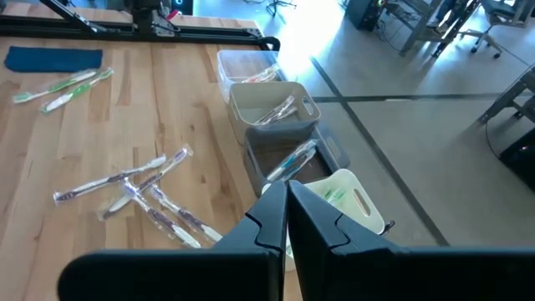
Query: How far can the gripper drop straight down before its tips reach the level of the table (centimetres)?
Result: 37.7 cm
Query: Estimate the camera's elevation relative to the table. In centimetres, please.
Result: 46.6 cm
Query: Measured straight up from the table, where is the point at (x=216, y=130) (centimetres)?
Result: 0.0 cm
